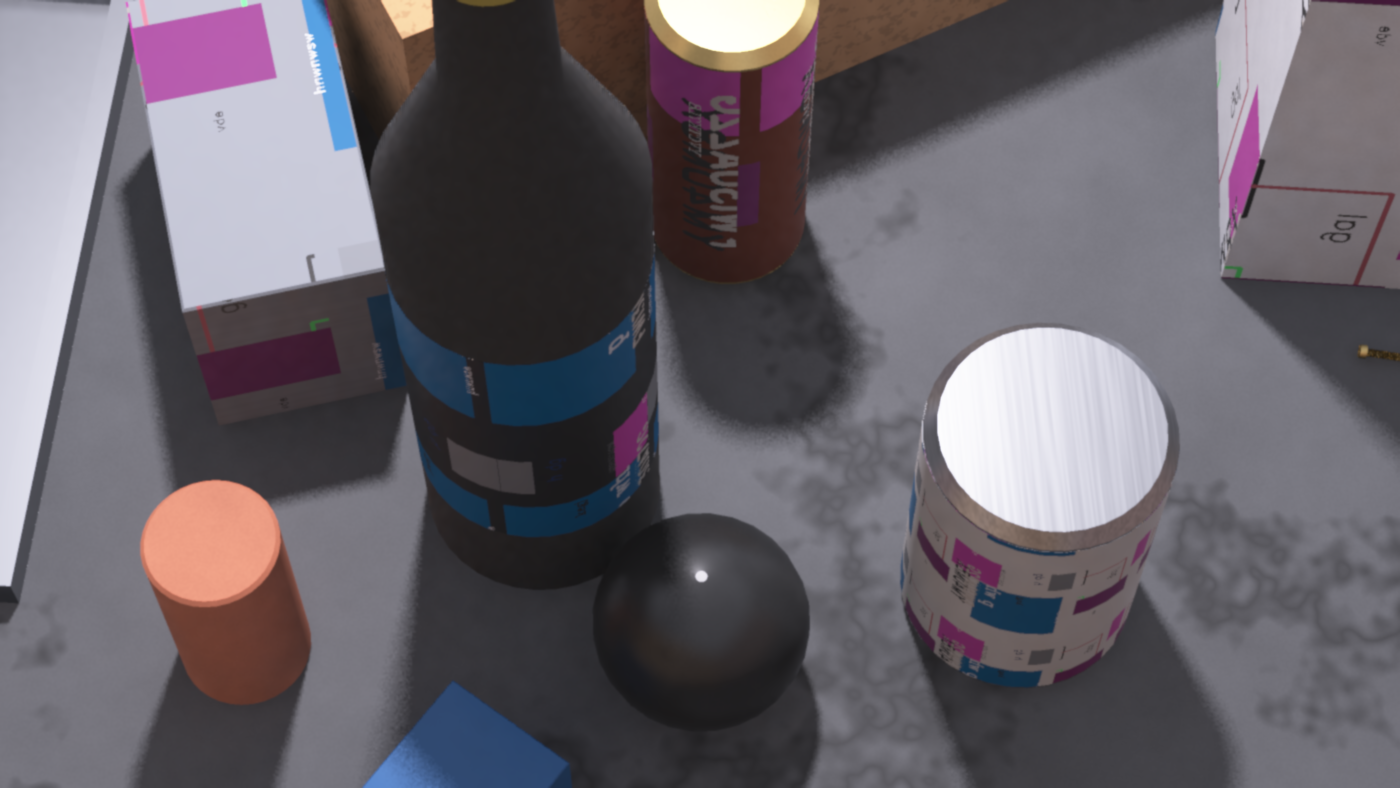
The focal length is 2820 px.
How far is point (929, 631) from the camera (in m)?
0.880
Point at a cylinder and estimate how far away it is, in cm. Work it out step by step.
Location: (227, 591)
Edge pixels: (164, 617), (291, 567)
Span in pixels = sqrt((291 - 164)**2 + (617 - 567)**2) = 136 px
Physical span ~ 4.0 cm
Distance = focal length * physical span / span in pixels = 2820 * 4.0 / 136 = 82.9 cm
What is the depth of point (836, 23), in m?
0.970
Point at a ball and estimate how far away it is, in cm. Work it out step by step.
Location: (701, 622)
Edge pixels: (701, 513), (701, 730)
Span in pixels = 730 - 513 = 217 px
Physical span ~ 6.5 cm
Distance = focal length * physical span / span in pixels = 2820 * 6.5 / 217 = 84.5 cm
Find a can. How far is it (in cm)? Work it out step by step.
Location: (1035, 502)
Edge pixels: (913, 481), (1156, 529)
Span in pixels = sqrt((1156 - 913)**2 + (529 - 481)**2) = 248 px
Physical span ~ 7.1 cm
Distance = focal length * physical span / span in pixels = 2820 * 7.1 / 248 = 80.7 cm
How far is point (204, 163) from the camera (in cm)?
88.9
